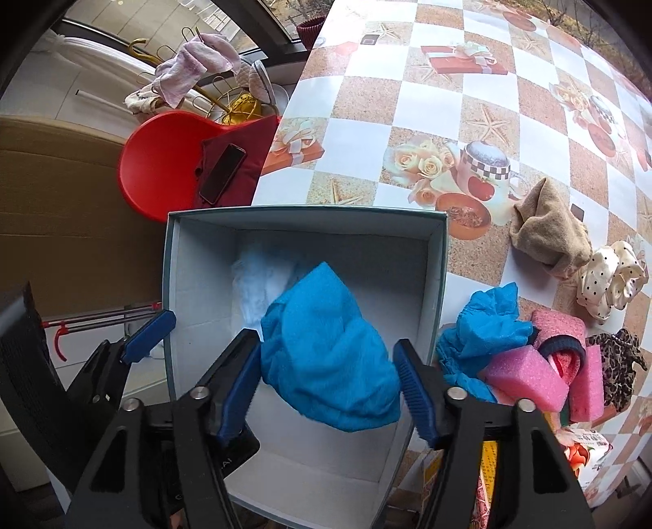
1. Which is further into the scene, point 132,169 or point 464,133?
point 132,169
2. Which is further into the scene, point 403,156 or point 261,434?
point 261,434
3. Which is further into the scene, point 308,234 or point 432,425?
point 308,234
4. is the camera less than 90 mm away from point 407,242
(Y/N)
N
